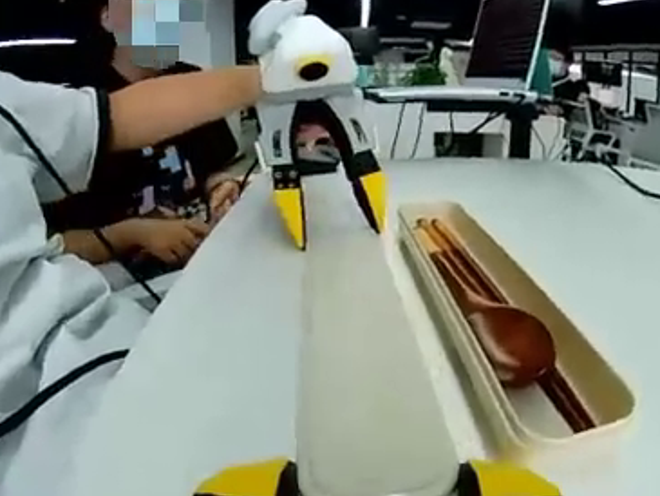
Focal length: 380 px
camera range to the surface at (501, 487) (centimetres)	8
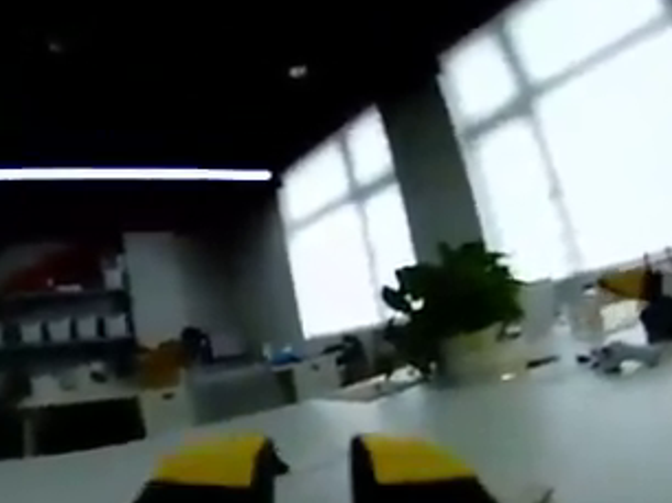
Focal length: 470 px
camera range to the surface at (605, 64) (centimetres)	220
